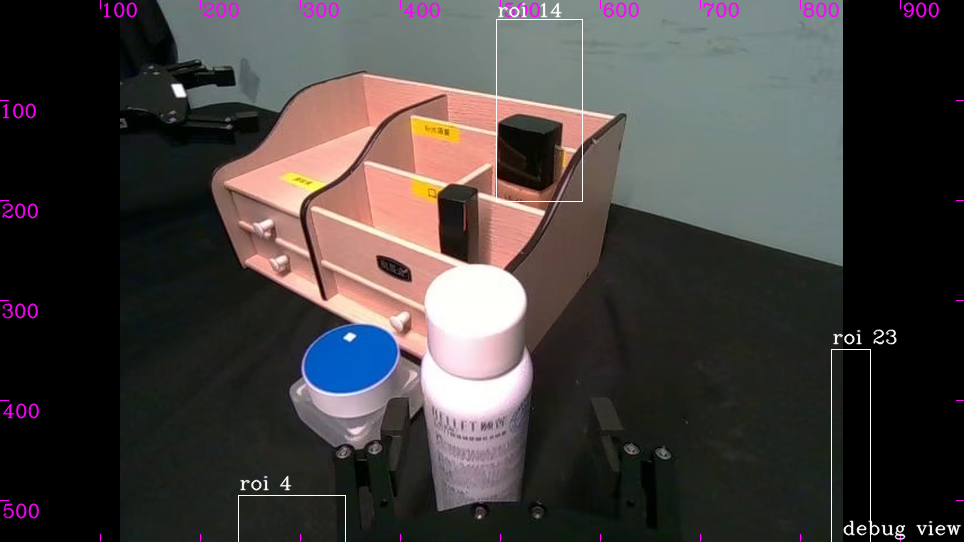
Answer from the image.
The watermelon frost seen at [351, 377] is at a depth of 23 centimeters.
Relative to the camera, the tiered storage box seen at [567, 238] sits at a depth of 30 centimeters.
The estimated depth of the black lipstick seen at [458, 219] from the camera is 26 centimeters.
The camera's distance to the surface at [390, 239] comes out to 28 centimeters.
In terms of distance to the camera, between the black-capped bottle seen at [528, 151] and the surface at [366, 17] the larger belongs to the surface at [366, 17].
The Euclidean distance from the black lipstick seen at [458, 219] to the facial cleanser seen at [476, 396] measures 13 centimeters.
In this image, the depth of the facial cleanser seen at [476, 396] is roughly 15 centimeters.
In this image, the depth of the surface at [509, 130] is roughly 29 centimeters.
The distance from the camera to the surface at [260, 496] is 24 centimeters.
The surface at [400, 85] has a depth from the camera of 43 centimeters.
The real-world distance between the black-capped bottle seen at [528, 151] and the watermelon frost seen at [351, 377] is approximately 17 centimeters.
